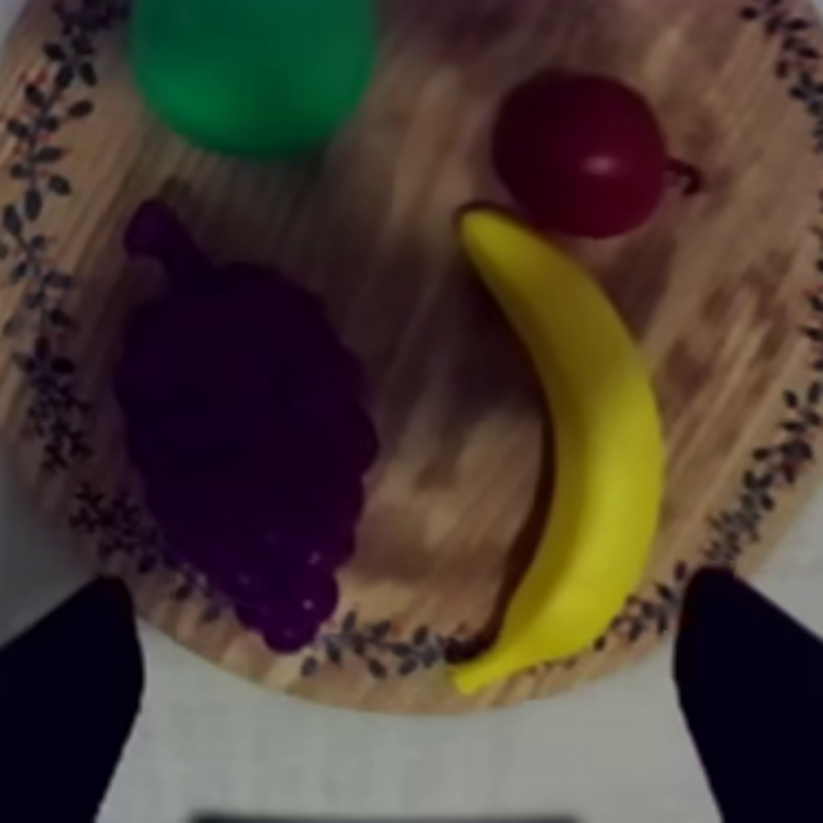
If the grapes at (241, 438) started tipping sideways toward the banana, which side of the grapes at (241, 438), left or right as the camera sees it, would need a brace?
Answer: Right.
Seen through the front of a slide of this image, which side holds the banana, right or left?
Answer: Right.
Does the right side of the frame lie nearer to the grapes at (241, 438) than the left side does?
Answer: No.
